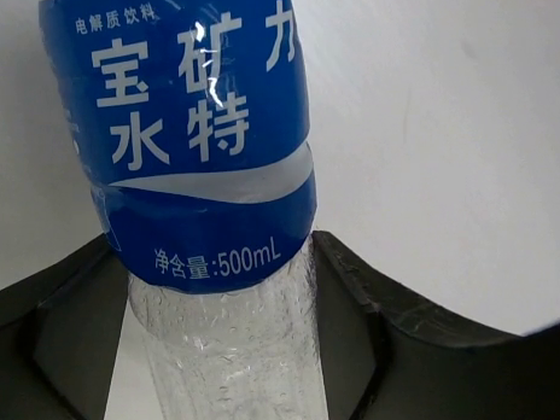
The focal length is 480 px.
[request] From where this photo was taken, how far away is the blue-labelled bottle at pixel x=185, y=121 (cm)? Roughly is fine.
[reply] around 9 centimeters
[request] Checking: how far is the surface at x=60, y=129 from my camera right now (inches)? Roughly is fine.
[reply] around 7 inches
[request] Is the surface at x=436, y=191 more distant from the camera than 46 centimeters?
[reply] no
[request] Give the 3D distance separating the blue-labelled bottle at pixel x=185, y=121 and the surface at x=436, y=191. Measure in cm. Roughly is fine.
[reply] around 18 centimeters
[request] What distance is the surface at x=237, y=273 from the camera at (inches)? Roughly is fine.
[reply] around 4 inches
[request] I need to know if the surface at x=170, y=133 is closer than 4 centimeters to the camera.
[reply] no
